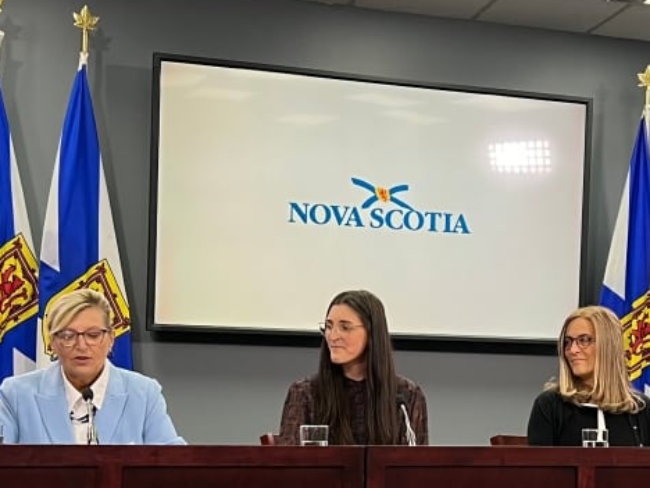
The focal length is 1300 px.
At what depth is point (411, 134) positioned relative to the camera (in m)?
5.69

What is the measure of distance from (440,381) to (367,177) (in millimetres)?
962

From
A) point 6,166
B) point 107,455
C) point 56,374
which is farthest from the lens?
point 6,166

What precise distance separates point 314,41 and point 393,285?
1133mm

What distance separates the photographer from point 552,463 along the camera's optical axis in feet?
9.41

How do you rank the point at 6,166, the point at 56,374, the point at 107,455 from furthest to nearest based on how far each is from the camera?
the point at 6,166 → the point at 56,374 → the point at 107,455

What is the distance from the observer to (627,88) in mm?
6101

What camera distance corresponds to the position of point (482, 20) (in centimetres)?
593

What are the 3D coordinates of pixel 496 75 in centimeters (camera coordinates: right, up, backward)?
(79, 78, -595)

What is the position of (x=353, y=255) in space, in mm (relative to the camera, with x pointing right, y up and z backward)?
(122, -48, -5580)

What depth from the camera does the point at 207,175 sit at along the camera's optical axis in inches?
213

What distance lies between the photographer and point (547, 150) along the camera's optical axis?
5849mm

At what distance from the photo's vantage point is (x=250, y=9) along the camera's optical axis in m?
5.67

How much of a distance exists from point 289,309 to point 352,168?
0.67 meters

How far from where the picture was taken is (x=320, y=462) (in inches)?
109

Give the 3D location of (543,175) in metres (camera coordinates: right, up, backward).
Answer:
(0.99, 0.31, -5.84)

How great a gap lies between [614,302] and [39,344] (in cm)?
250

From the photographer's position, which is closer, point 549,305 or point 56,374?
point 56,374

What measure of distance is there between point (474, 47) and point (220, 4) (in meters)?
1.19

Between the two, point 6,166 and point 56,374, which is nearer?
point 56,374

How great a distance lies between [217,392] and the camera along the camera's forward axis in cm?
549

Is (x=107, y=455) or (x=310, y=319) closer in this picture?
(x=107, y=455)

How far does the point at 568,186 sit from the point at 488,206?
1.35ft
